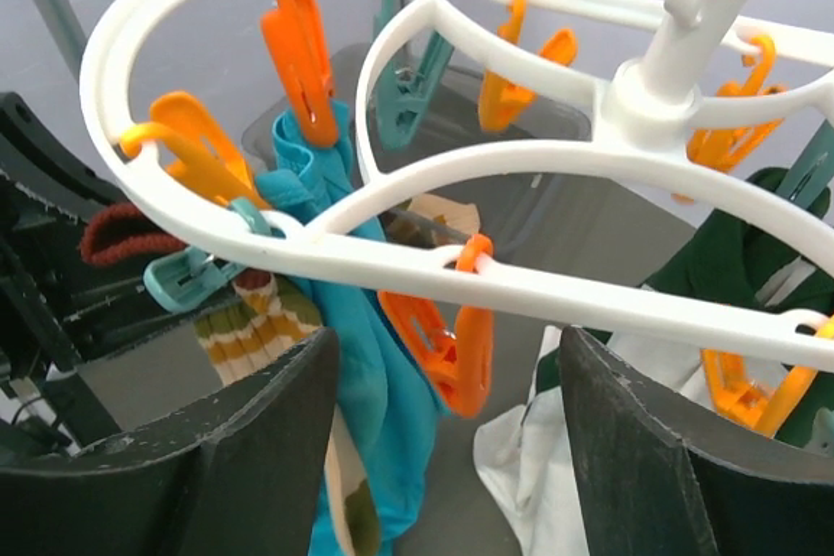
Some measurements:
Should the hand be moved left or right to match up with the orange clip @ (294, 26)?
1) left 2) right
Answer: 1
How far apart sideways are the gripper tips and the teal clip @ (827, 155), and in what direction?
1) 152 mm left 2) 152 mm right
Answer: 2
how far till the fingertips are even with the orange clip @ (294, 26)
1) 169 mm 2) 74 mm 3) 112 mm 4) 256 mm
Answer: 3
